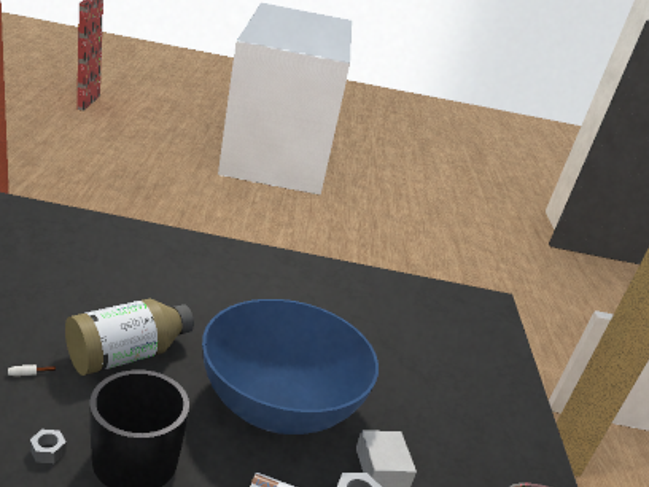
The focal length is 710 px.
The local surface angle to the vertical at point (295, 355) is 46 deg.
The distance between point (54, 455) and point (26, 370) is 115 millimeters.
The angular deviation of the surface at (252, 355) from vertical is 47 deg.
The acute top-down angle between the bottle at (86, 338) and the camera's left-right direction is 39 deg.
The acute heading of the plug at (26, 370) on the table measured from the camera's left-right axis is 22 deg.
